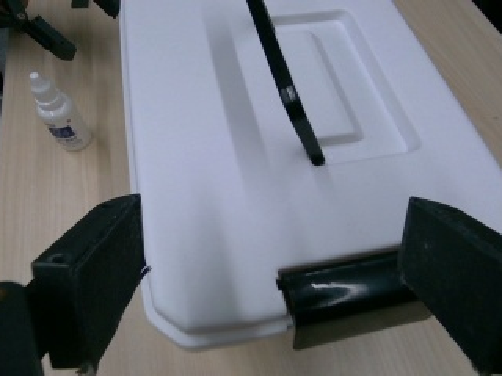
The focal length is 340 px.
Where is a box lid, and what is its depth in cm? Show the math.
Pixel: (236, 157)
Endpoints: (131, 177), (482, 139)
Size in pixels = √((482 − 131)² + (177 − 139)²) = 353 px
Real size ≈ 17.6 cm
Distance = focal length × real size / size in pixels = 340 × 17.6 / 353 = 17.0 cm
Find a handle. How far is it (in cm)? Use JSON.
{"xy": [286, 86], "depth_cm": 13.4}
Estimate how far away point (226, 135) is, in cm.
16.5
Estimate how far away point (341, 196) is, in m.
0.15
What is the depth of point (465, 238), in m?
0.07
